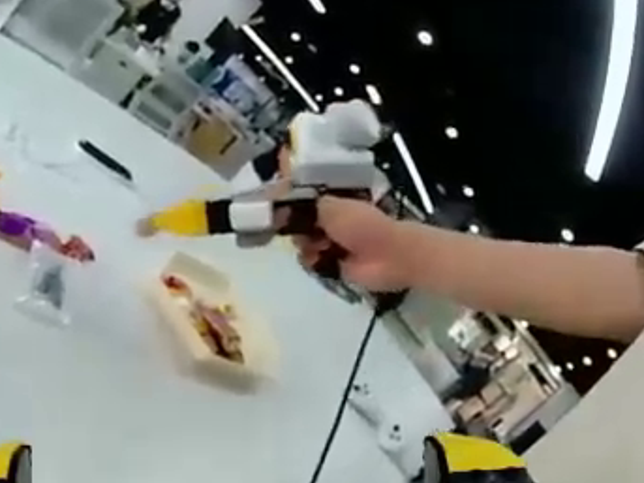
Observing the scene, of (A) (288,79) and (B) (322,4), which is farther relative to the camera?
(A) (288,79)

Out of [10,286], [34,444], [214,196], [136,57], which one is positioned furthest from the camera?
[136,57]

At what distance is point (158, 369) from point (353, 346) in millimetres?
840

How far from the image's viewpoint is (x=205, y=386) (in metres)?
0.410

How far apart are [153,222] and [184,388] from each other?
183mm

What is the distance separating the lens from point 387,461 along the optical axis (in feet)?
2.293

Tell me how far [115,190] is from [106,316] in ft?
1.038

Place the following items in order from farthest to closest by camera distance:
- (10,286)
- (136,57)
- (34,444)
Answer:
(136,57) → (10,286) → (34,444)

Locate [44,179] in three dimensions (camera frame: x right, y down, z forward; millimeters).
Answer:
(-355, -87, 422)

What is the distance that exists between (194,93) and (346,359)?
293.6 cm

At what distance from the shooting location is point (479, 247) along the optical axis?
342 millimetres

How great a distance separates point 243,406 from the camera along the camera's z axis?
44.0 cm

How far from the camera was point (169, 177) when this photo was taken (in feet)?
2.988

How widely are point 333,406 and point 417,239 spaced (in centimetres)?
45.3

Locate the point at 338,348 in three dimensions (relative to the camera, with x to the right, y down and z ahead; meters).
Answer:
(0.050, 0.271, 0.999)

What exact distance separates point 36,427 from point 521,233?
5717 mm

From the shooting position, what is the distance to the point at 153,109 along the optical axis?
296.0 centimetres

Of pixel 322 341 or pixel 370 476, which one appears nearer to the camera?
pixel 370 476

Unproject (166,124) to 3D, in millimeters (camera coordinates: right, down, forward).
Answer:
(-1301, -1025, 3139)

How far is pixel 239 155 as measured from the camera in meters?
4.854

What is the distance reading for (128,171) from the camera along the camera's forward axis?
2.197 feet

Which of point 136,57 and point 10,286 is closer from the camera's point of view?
point 10,286

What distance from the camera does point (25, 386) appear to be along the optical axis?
211mm
